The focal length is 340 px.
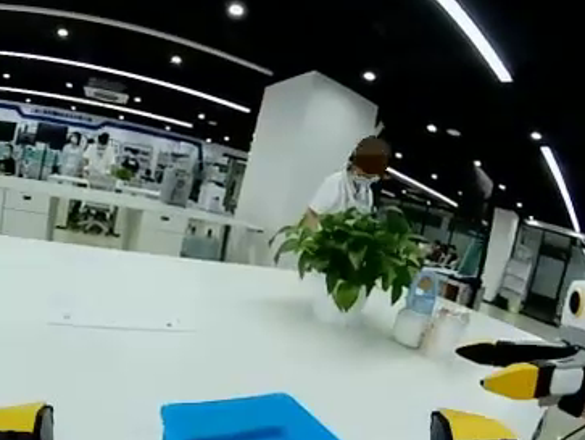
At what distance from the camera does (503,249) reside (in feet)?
16.188

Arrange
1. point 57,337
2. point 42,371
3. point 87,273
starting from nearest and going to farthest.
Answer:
point 42,371 < point 57,337 < point 87,273

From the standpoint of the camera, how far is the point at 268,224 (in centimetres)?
332.2

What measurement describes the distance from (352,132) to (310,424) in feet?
11.032

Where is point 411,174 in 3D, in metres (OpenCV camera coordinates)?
(1.908, -0.730, 5.169)

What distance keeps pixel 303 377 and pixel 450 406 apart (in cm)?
29.3

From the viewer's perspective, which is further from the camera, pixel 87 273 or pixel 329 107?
pixel 329 107

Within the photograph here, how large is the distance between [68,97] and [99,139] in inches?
40.64

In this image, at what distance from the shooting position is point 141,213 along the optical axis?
2650 millimetres

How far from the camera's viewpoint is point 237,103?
5227 mm

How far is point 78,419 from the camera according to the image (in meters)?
0.270

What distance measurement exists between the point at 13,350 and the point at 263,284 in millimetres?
825

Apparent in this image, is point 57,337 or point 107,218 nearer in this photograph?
point 57,337

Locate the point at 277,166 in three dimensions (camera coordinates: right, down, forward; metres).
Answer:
(-0.139, -0.535, 3.401)

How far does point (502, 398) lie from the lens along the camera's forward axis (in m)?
0.577

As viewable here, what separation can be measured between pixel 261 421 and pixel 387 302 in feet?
3.313

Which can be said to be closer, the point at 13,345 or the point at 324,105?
the point at 13,345

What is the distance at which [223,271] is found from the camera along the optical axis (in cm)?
113.3

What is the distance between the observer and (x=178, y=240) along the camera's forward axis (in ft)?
9.141

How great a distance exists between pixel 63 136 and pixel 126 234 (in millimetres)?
2639

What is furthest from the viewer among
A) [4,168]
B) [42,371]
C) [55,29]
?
[4,168]

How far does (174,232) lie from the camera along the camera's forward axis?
2763mm

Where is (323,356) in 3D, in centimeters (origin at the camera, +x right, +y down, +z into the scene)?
(6.7, 27.4, 64.7)
